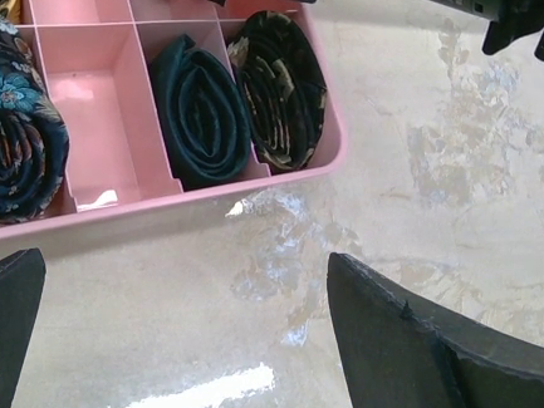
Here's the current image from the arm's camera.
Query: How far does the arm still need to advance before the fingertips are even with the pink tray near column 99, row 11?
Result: 0.250 m from the fingertips.
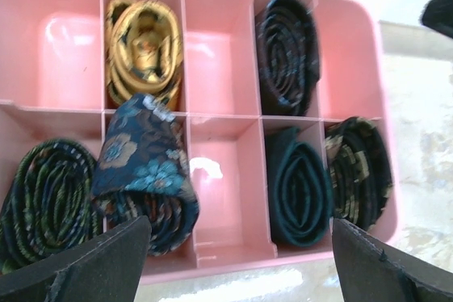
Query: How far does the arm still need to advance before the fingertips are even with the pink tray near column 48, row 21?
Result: 0.202 m from the fingertips.
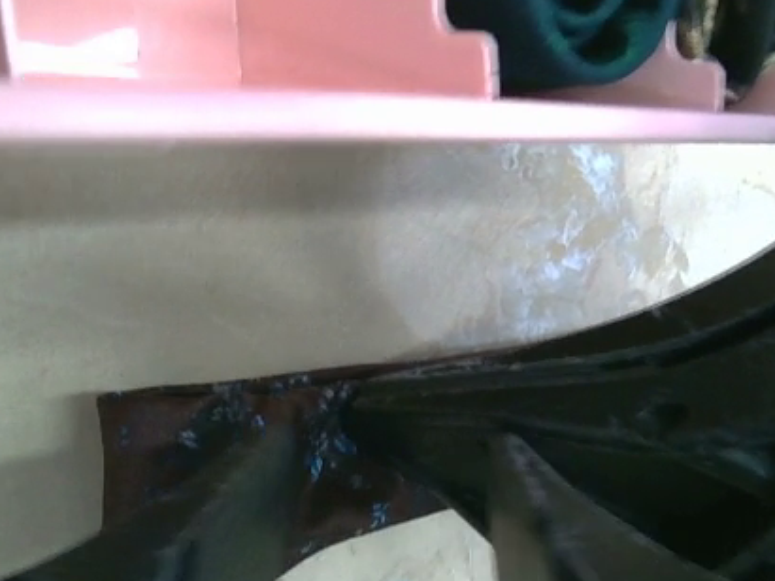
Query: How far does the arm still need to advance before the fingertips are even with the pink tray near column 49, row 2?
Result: 0.051 m from the fingertips.
